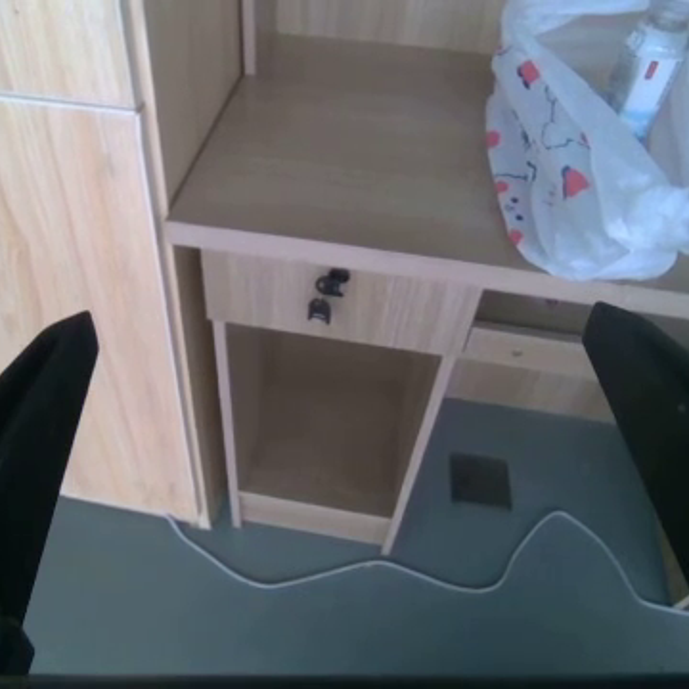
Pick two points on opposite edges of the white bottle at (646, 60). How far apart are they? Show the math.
True span ≈ 4.6 cm
Edge pixels: (622, 50), (673, 72)
Span in pixels = sqrt((673 - 622)^2 + (72 - 50)^2) = 56 px
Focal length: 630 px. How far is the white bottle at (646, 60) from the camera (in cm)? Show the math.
Depth = focal length * true span / span in pixels = 630 * 4.6 / 56 = 51.8 cm
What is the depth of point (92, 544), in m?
1.008
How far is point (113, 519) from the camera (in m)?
1.035
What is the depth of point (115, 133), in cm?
51.1
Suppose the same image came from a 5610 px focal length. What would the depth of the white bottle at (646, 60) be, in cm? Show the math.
Depth = focal length * true span / span in pixels = 5610 * 4.6 / 56 = 460.8 cm
